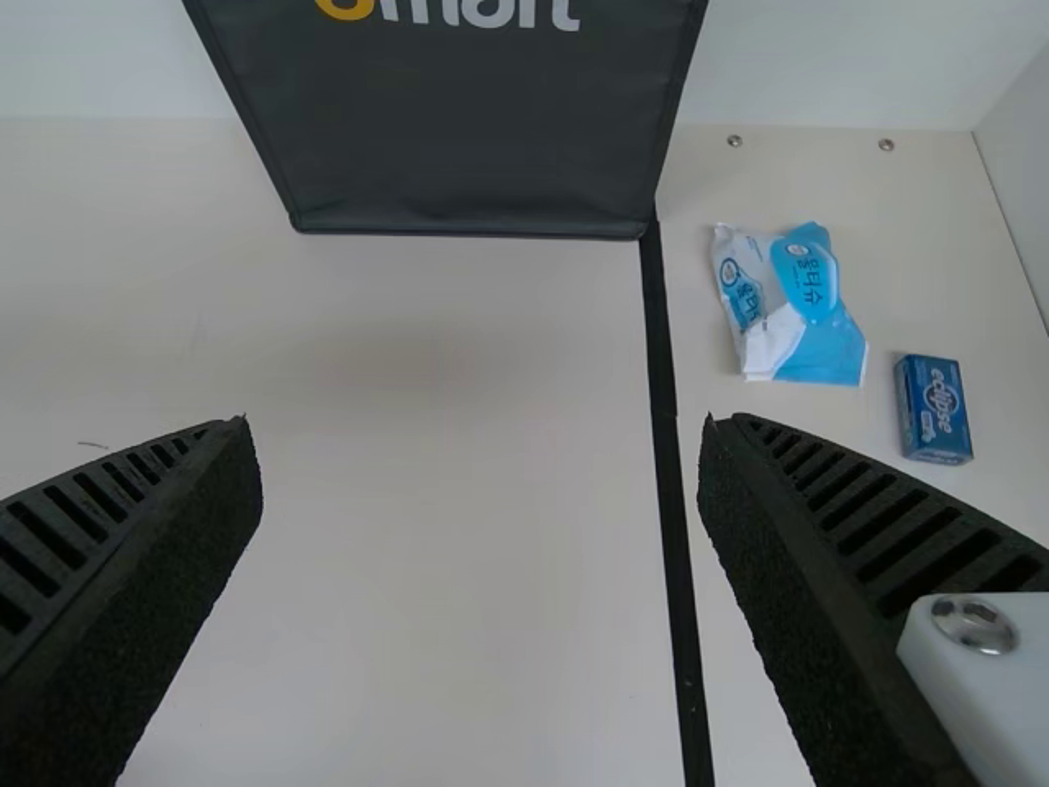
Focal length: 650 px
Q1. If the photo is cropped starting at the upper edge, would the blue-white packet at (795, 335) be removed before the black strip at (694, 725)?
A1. yes

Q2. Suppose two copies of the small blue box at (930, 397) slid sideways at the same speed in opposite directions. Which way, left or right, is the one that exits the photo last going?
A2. left

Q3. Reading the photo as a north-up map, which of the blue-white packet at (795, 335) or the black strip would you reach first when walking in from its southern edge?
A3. the black strip

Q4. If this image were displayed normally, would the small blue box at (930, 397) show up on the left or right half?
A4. right

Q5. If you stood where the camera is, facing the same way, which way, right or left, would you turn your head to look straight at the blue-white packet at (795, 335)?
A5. right

